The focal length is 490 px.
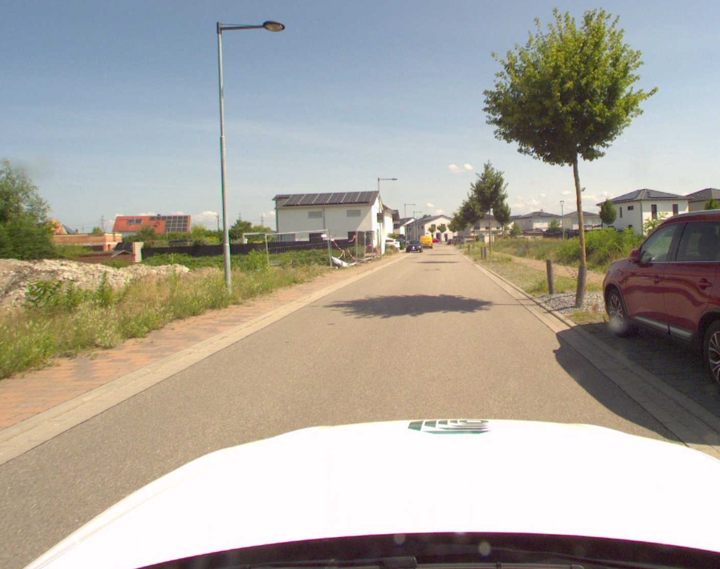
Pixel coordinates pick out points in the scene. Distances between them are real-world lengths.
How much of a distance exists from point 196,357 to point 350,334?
2149 millimetres

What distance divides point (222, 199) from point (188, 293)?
9.49ft

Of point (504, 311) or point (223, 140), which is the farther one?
point (223, 140)

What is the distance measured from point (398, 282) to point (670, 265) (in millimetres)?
11825

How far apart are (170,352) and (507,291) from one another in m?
8.54

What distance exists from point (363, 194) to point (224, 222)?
49531mm

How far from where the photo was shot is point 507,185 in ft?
94.2

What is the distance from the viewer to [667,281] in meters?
4.85

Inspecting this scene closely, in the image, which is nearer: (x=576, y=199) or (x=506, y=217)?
(x=576, y=199)

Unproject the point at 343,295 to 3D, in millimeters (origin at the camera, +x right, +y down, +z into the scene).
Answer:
(-341, 254, 13233)

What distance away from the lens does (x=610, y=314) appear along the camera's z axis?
22.4ft

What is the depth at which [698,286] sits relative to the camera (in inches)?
166

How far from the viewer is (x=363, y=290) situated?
561 inches

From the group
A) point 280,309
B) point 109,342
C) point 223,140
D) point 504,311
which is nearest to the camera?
point 109,342

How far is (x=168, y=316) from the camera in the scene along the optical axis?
960 centimetres

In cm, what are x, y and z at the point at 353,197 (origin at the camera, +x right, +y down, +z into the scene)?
(-45, -1035, 5949)

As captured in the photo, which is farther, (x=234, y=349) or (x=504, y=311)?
(x=504, y=311)

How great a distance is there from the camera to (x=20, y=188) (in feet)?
157

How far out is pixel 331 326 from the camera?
8696 mm

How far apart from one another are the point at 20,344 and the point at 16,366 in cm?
119

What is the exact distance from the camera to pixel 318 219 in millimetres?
58614

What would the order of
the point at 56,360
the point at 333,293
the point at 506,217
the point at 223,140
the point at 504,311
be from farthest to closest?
1. the point at 506,217
2. the point at 333,293
3. the point at 223,140
4. the point at 504,311
5. the point at 56,360

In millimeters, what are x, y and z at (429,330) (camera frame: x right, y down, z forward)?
(1150, 714, 7914)
